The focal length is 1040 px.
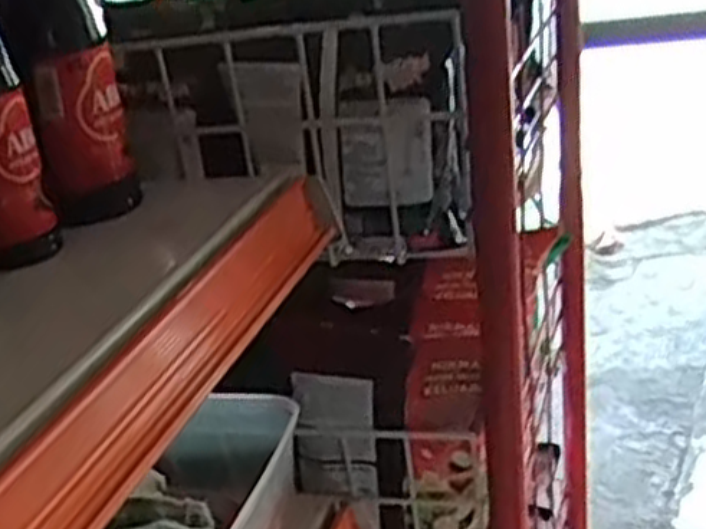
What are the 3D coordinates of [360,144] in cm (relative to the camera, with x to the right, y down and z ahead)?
(0.4, -6.4, 56.3)

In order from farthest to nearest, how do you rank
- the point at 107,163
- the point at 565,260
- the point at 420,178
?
the point at 565,260, the point at 420,178, the point at 107,163

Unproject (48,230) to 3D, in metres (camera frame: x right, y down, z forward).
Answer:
(-0.137, -0.015, 0.464)

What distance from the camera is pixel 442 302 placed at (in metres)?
0.69

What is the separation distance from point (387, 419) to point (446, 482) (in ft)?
0.18

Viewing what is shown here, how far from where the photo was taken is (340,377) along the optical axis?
62.4cm

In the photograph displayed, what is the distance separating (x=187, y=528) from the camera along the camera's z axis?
1.431 feet

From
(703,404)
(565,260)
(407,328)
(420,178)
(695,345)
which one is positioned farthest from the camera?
(695,345)

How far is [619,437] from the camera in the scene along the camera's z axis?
233.0cm

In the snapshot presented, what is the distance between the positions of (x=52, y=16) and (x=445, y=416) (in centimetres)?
31.0

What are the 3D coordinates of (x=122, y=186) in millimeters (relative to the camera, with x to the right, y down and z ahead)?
(-114, -39, 515)

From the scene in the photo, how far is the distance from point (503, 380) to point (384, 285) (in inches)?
5.80

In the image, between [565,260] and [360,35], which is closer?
[360,35]

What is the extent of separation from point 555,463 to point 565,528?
10.2 centimetres

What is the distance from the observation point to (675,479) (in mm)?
2171

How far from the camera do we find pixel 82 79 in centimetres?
48.9

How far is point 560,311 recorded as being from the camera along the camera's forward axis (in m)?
0.97

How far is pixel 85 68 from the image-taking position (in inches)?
19.26

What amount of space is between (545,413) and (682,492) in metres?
1.30

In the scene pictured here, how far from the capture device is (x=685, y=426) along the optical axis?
2386 mm

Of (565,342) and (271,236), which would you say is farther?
(565,342)

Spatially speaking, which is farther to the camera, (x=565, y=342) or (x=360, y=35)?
(x=565, y=342)

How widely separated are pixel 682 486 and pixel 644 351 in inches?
24.93
